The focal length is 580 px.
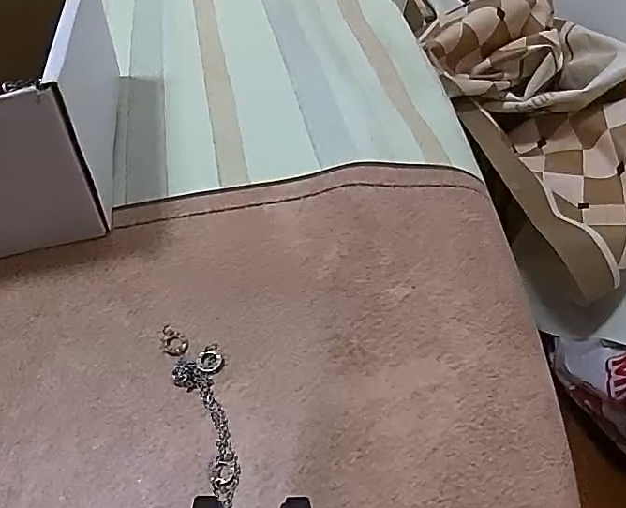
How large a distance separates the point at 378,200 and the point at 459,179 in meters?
0.040

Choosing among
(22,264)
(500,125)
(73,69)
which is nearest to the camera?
(73,69)

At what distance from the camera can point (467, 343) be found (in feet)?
0.588

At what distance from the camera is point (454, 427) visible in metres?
0.160

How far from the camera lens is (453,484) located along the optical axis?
14.9 cm

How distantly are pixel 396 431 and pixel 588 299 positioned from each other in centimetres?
44.1

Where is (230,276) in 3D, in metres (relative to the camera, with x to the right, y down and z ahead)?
(-0.028, 0.008, 0.193)

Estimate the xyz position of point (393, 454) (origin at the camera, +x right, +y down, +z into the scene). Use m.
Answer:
(0.023, 0.055, 0.155)

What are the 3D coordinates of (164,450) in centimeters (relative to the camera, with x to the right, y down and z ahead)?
(-4.2, 5.5, 15.3)

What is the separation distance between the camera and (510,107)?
0.648 metres

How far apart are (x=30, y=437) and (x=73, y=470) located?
1.9 centimetres

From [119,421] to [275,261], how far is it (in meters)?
0.075

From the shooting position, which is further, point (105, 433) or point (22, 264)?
point (22, 264)

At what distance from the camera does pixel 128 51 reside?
296 millimetres

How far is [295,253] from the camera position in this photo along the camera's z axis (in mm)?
200

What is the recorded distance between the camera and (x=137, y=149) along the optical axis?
0.782 feet

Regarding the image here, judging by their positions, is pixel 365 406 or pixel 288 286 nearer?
pixel 365 406

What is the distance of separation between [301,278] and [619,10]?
796 millimetres

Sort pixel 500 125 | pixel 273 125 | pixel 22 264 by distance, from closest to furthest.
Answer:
pixel 22 264 → pixel 273 125 → pixel 500 125

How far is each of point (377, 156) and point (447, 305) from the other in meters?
0.074

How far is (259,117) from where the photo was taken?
9.86 inches

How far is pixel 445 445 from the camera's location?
0.513 feet

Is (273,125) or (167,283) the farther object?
(273,125)
